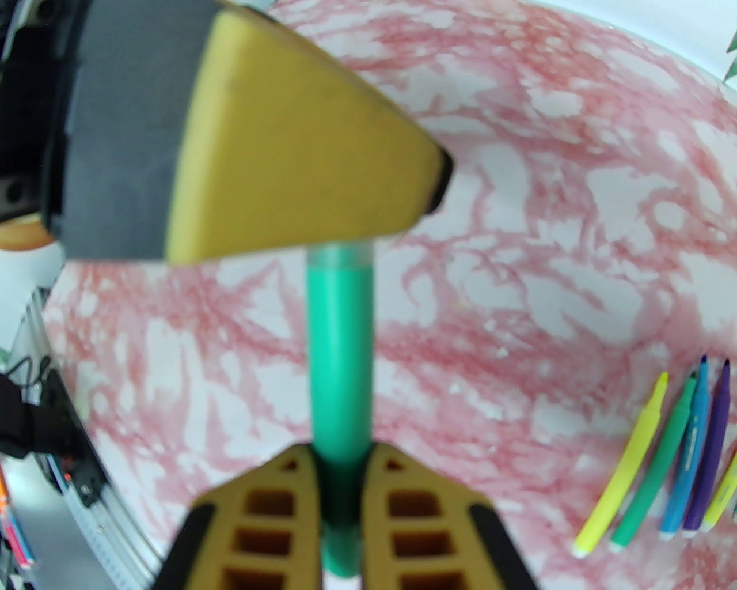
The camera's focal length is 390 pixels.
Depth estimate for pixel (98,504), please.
297 mm

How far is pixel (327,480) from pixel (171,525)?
286 mm

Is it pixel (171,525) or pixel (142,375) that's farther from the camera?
Pixel (142,375)

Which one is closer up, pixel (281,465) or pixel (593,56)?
Pixel (281,465)

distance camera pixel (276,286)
299 mm

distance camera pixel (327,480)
84 mm

